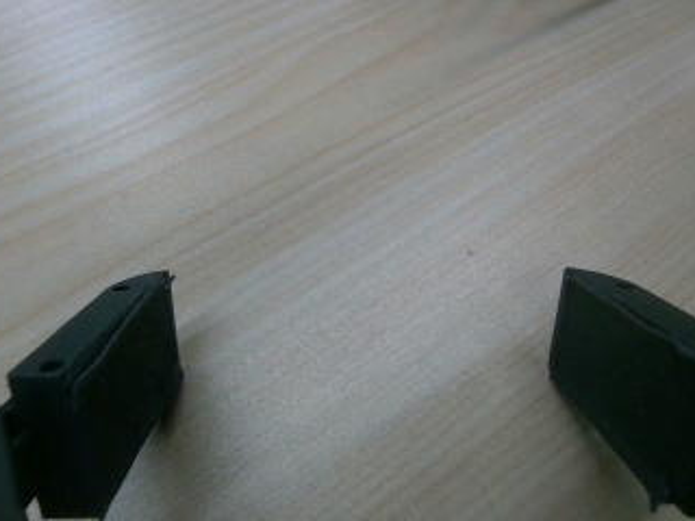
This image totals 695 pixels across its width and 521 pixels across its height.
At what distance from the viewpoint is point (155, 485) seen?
9.1 centimetres

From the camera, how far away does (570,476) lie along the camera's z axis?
0.10 meters

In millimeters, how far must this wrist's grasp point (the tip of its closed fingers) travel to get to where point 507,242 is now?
39

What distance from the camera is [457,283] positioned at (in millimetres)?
115

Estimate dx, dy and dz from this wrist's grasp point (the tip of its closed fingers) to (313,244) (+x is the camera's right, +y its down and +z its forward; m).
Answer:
(-0.013, -0.012, 0.005)

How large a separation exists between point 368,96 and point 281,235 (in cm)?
5.6

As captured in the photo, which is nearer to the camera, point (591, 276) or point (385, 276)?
point (591, 276)

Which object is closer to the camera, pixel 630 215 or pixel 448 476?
pixel 448 476

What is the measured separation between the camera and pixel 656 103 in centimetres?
14.8

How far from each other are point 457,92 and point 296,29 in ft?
0.20

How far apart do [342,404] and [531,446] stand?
3.9 centimetres

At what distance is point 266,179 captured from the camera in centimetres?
12.9

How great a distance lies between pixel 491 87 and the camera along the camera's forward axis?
149 millimetres

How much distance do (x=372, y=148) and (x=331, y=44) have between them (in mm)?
48

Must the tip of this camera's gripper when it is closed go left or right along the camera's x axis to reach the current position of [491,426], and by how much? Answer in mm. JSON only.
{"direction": "right", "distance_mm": 26}

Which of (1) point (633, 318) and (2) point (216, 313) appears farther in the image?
(2) point (216, 313)

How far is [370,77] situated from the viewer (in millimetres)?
150

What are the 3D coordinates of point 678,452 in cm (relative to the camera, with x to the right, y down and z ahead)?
(4.3, 2.5, 6.3)

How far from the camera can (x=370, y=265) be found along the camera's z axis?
11.7 cm

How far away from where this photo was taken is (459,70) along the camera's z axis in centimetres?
15.2

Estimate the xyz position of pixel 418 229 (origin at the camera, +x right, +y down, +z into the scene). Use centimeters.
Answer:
(1.8, -0.8, 12.2)

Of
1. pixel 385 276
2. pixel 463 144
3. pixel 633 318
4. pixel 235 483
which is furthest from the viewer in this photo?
pixel 463 144

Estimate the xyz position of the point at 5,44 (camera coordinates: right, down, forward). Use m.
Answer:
(-0.116, -0.073, 0.153)

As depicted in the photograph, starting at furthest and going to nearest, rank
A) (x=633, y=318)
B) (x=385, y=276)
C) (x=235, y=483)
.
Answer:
1. (x=385, y=276)
2. (x=235, y=483)
3. (x=633, y=318)

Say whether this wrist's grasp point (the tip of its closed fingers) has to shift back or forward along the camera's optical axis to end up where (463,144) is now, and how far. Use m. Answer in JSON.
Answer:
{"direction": "forward", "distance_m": 0.023}
